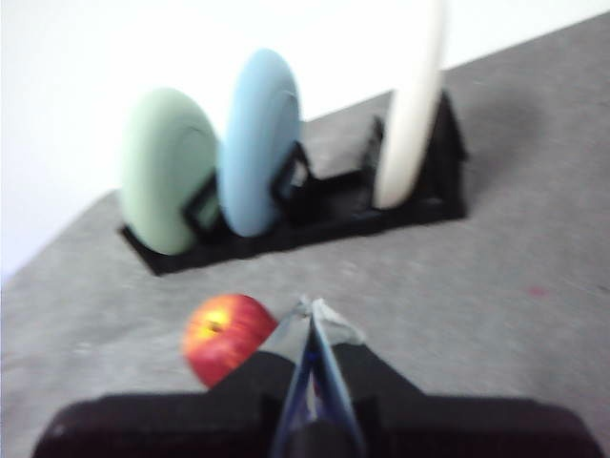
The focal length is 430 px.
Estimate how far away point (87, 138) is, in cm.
96.9
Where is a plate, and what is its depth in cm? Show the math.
Position in the image: (168, 153)
Endpoints: (159, 252), (175, 90)
Size in pixels = sqrt((175 - 159)**2 + (252 - 90)**2) = 163 px
Actual size ~ 18.9 cm
Distance = focal length * actual size / size in pixels = 430 * 18.9 / 163 = 49.9 cm
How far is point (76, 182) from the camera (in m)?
1.050
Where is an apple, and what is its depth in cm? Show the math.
Position in the image: (230, 324)
Endpoints: (190, 365), (254, 301)
Size in pixels = sqrt((254 - 190)**2 + (365 - 301)**2) = 91 px
Actual size ~ 6.3 cm
Distance = focal length * actual size / size in pixels = 430 * 6.3 / 91 = 29.8 cm
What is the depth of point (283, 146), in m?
0.463
